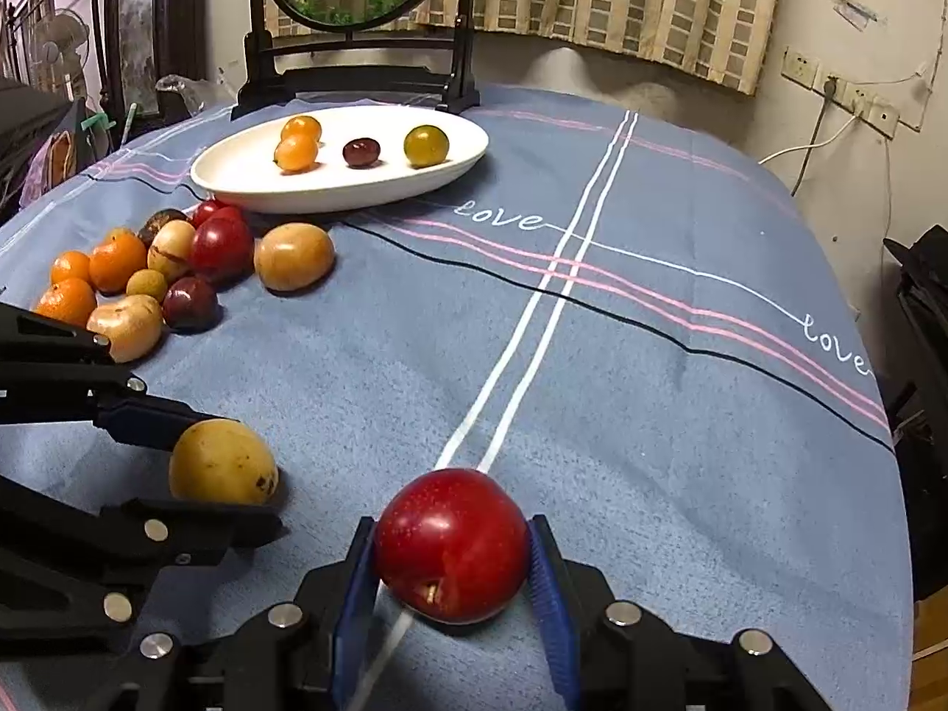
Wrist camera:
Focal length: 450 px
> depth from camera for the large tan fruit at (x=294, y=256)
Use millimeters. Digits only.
218
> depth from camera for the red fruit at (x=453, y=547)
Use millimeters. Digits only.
95
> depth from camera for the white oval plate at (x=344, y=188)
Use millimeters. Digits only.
247
